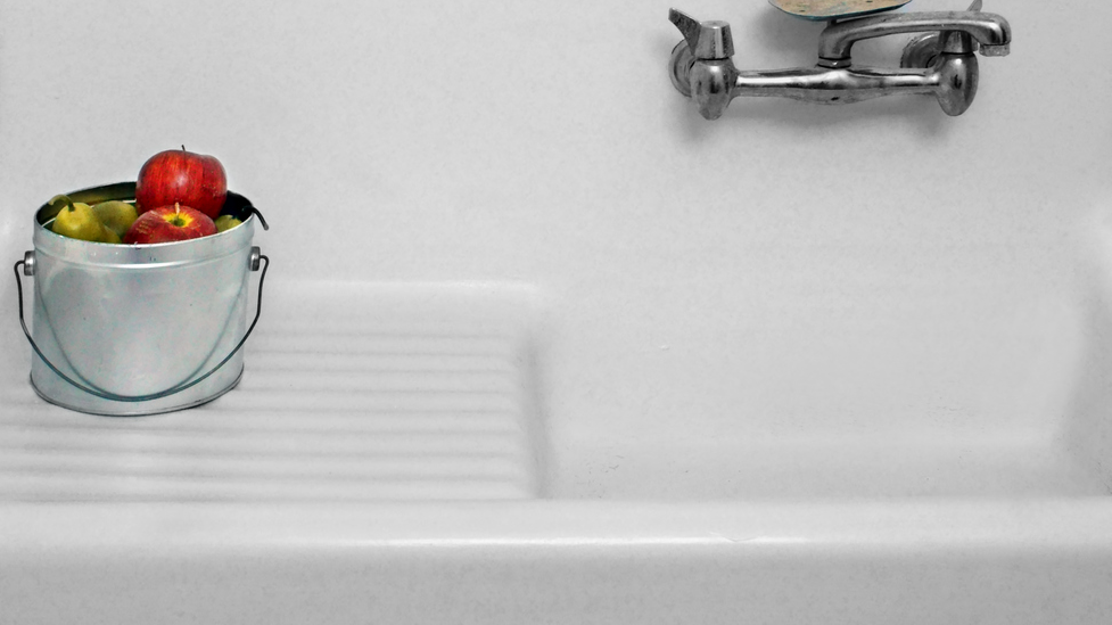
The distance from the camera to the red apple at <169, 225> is 4 ft.
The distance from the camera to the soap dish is 5 ft.
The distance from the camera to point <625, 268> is 5 ft.
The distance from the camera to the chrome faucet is 5 ft.
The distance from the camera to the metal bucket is 4 ft.
